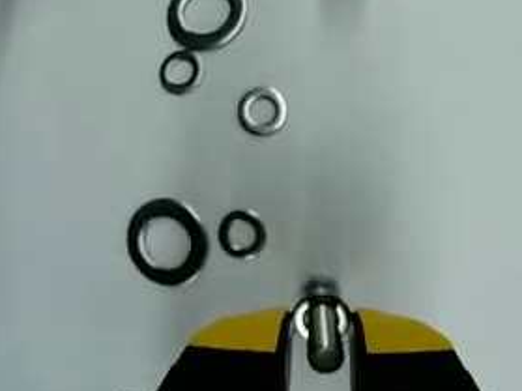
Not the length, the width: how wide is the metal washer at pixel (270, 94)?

roughly 1.9 cm

